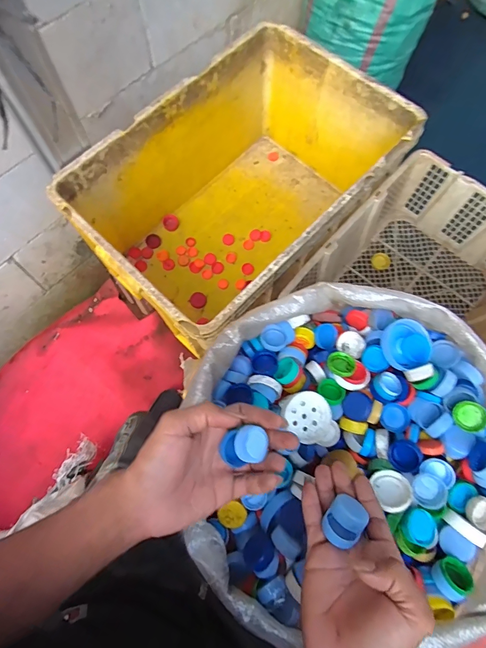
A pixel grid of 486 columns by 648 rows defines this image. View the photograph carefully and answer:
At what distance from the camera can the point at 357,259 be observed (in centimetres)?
89.5

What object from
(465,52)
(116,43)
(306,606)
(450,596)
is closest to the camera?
(306,606)

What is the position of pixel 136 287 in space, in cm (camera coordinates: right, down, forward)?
(-18.4, -6.3, 65.1)

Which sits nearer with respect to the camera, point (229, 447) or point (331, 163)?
point (229, 447)

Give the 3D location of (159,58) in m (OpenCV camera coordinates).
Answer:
(-0.216, -0.687, 0.972)

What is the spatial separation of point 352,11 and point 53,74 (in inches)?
35.31

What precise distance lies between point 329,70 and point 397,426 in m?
0.737

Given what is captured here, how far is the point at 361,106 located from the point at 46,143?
2.062 feet

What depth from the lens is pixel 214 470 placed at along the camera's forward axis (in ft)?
1.076

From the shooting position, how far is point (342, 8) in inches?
41.46

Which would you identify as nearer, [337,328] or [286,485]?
[286,485]

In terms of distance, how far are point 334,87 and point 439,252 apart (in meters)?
0.446

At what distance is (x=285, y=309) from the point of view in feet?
1.410

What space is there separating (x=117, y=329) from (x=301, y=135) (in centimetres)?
87.6

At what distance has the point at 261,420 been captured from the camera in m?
0.345

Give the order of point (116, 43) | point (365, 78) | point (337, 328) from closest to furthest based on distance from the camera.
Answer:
point (337, 328) < point (365, 78) < point (116, 43)

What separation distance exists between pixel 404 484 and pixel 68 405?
1.242m

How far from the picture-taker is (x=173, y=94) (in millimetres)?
745

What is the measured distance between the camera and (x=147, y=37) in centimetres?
89.9

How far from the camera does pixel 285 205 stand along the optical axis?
3.326ft

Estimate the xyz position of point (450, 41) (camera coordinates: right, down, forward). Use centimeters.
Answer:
(116.2, -158.7, 210.8)

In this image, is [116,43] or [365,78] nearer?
[365,78]

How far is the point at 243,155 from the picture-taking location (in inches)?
41.65
